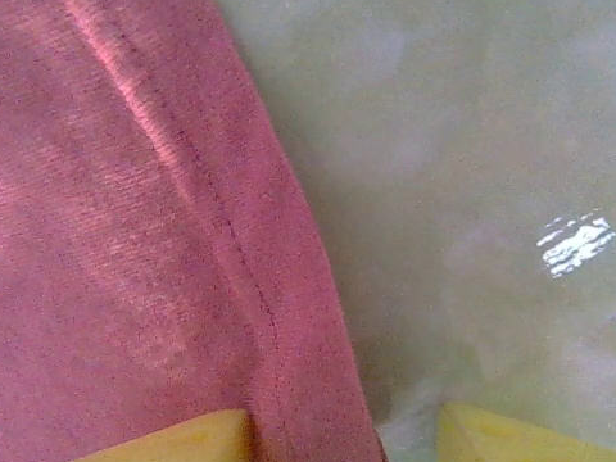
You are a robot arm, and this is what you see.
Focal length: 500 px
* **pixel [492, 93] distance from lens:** 73 mm
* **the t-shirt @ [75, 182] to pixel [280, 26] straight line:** 43 mm
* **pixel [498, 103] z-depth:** 73 mm
